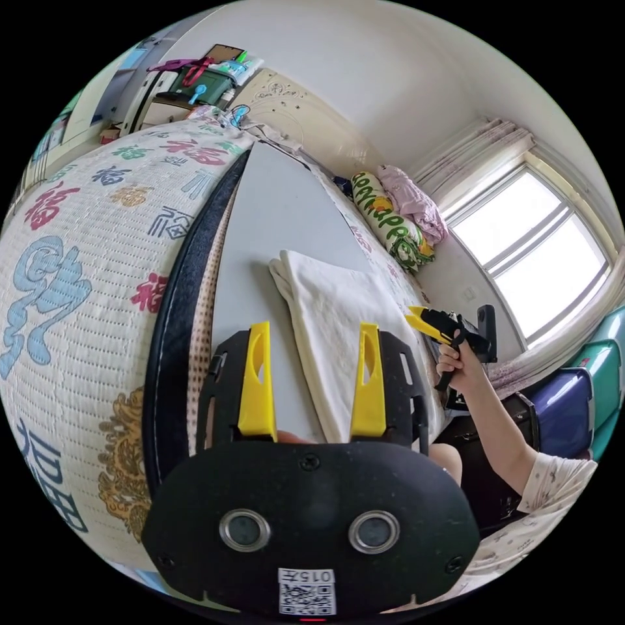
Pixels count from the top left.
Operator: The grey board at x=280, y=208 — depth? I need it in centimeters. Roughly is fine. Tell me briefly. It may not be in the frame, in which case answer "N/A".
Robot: Depth: 55 centimeters.
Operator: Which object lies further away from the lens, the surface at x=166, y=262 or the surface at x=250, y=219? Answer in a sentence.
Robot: The surface at x=250, y=219 is the farther one.
